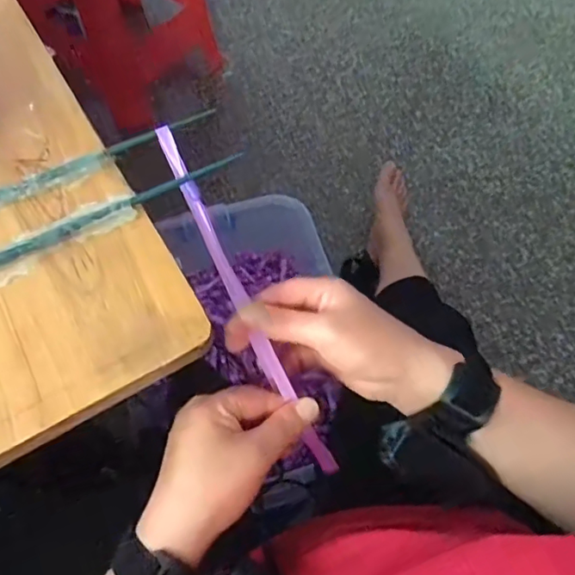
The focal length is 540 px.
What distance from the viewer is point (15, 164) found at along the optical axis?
1.253ft

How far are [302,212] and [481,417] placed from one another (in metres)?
0.57

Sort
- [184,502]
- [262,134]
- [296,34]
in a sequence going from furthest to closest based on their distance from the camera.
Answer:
1. [296,34]
2. [262,134]
3. [184,502]

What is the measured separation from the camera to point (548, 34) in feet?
5.13

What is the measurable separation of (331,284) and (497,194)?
3.295 feet

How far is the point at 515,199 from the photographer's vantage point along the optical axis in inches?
49.29

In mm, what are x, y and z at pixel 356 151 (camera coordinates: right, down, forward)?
(173, -340, 1337)

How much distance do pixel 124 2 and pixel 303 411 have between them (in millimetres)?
1322

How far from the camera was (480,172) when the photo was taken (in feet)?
4.21

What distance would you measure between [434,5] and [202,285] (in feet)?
4.11

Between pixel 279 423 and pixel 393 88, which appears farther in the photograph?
pixel 393 88

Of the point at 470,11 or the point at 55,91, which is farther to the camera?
the point at 470,11

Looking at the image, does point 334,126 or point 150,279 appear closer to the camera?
point 150,279

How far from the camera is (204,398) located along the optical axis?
1.163 ft

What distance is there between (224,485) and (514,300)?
96.6 cm

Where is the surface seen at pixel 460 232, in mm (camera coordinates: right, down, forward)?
(391, -123, 1209)

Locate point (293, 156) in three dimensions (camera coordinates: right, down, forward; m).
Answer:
(0.014, -0.325, 1.326)

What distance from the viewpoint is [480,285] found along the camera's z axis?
45.12 inches

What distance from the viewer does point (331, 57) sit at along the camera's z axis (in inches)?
59.84

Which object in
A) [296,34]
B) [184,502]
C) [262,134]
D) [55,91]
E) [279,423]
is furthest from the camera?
[296,34]

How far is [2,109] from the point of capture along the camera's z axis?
40.7cm

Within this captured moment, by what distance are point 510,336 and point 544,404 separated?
79.0 cm

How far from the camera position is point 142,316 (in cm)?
32.8
